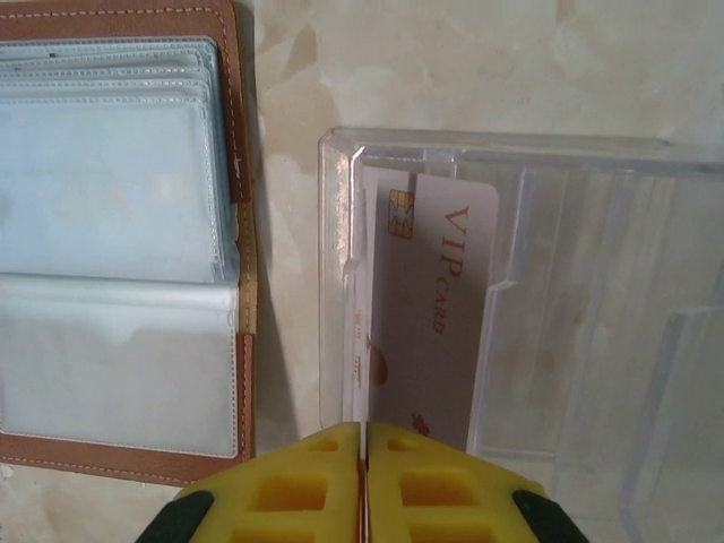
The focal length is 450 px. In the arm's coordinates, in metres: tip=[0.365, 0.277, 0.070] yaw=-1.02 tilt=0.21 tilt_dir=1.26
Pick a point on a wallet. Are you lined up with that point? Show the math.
Wallet: pixel (129, 238)
Going straight down, the gripper lands at: (376, 389)
Gap right in the picture: about -0.078 m
Gap up in the picture: about 0.033 m
Picture right, in the arm's axes = (cos(yaw), sin(yaw)) = (cos(-1.02), sin(-1.02)) = (0.523, -0.852)
Picture up, in the arm's axes = (-sin(yaw), cos(yaw)) = (0.852, 0.523)
Move = gap right * picture right + gap up * picture up = -0.078 * (0.523, -0.852) + 0.033 * (0.852, 0.523) = (-0.013, 0.084) m
Target = tip + move = (0.365, 0.277) + (-0.013, 0.084) = (0.352, 0.361) m
Distance to move = sqrt((-0.013)^2 + 0.084^2) = 0.085 m
Lined up (within 0.02 m)? 0.085 >= 0.02, so no
